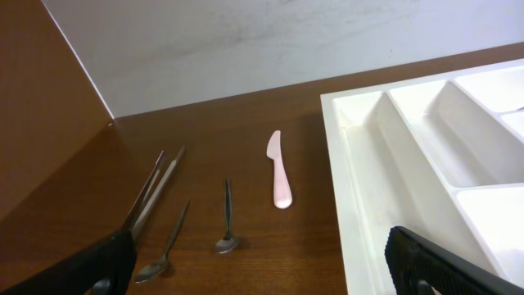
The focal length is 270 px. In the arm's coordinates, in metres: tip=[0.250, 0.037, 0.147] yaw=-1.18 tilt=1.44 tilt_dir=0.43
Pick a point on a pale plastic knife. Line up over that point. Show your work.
Pale plastic knife: at (282, 197)
Where the gripper would land: below the image
Offset right in the image ~ -0.011 m
Offset up in the image ~ 0.169 m
Image right, in the arm's axes = (cos(yaw), sin(yaw)) = (cos(-1.18), sin(-1.18)) = (0.381, -0.925)
Image up, in the arm's axes = (-sin(yaw), cos(yaw)) = (0.925, 0.381)
Move = offset right * image right + offset up * image up = -0.011 * (0.381, -0.925) + 0.169 * (0.925, 0.381) = (0.152, 0.075) m
New position = tip + move = (0.250, 0.037) + (0.152, 0.075) = (0.402, 0.112) m
Length of the move = sqrt(0.152**2 + 0.075**2) = 0.169 m
Lined up before moving (within 0.02 m)? 0.169 >= 0.02, so no
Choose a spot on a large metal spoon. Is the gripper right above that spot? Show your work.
Large metal spoon: at (157, 267)
Where the gripper would land: below the image
Offset right in the image ~ -0.153 m
Offset up in the image ~ 0.102 m
Image right, in the arm's axes = (cos(yaw), sin(yaw)) = (cos(-1.18), sin(-1.18)) = (0.381, -0.925)
Image up, in the arm's axes = (-sin(yaw), cos(yaw)) = (0.925, 0.381)
Move = offset right * image right + offset up * image up = -0.153 * (0.381, -0.925) + 0.102 * (0.925, 0.381) = (0.036, 0.180) m
New position = tip + move = (0.250, 0.037) + (0.036, 0.180) = (0.286, 0.217) m
Length of the move = sqrt(0.036**2 + 0.180**2) = 0.184 m
Lined up (within 0.02 m)? 0.184 >= 0.02, so no
